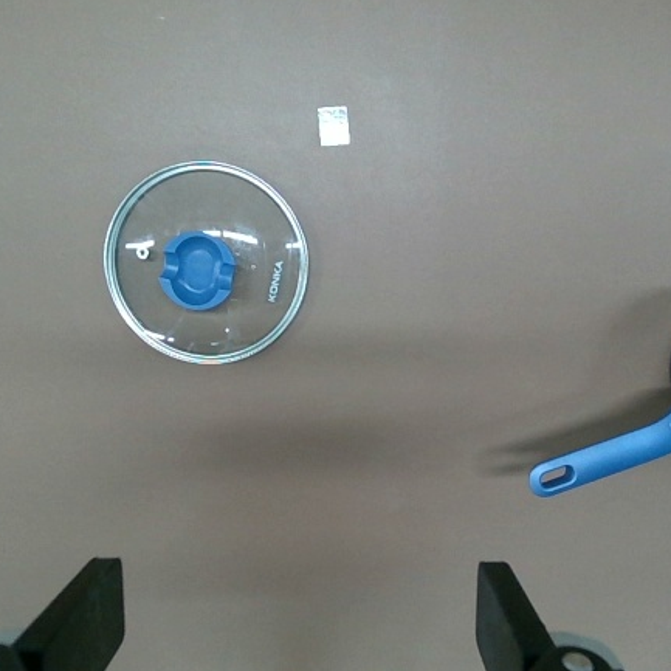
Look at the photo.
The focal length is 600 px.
Sliding the camera sideways to get the lid out of the shot quickest, which way should it move, right or left?
right
If this photo were printed on thin paper and viewed from the back against a light, which side would the lid be on, left or right?
right
Cropping slivers off the image's upper edge, which object is lost sooner, the small white tag seen at (x=333, y=121) or the lid?
the small white tag
